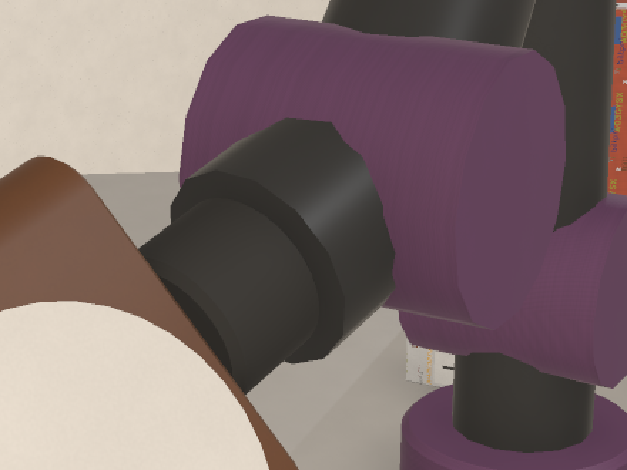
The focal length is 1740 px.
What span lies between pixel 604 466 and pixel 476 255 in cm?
32.9

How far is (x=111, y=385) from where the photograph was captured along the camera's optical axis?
1.160 ft

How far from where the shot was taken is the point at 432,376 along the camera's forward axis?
1.044 m

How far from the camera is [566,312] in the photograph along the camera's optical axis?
2.728 feet

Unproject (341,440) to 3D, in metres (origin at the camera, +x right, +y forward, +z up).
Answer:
(0.016, 0.973, -0.116)

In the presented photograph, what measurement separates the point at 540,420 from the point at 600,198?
0.117m

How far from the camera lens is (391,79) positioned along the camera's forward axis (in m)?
0.577

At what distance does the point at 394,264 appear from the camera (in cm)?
57.4

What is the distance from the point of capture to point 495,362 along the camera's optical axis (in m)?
0.871

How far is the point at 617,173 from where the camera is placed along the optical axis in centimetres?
111.6

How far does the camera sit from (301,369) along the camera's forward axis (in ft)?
3.507

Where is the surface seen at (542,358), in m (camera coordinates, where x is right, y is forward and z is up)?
(0.113, 0.854, -0.061)

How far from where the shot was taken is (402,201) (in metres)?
0.563

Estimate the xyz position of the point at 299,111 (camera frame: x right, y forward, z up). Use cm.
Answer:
(-0.5, 58.3, 4.1)
